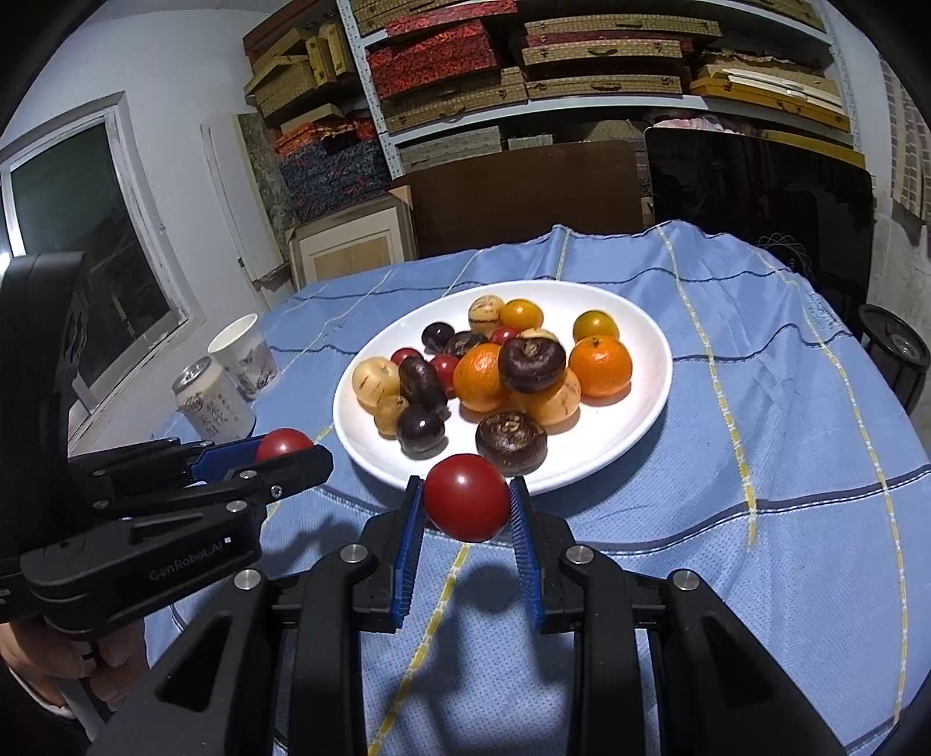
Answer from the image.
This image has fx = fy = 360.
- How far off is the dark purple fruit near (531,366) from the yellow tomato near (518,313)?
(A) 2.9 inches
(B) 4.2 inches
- (B) 4.2 inches
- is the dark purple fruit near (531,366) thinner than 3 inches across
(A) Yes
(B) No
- (A) Yes
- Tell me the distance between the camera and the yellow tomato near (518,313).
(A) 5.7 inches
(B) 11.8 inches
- (B) 11.8 inches
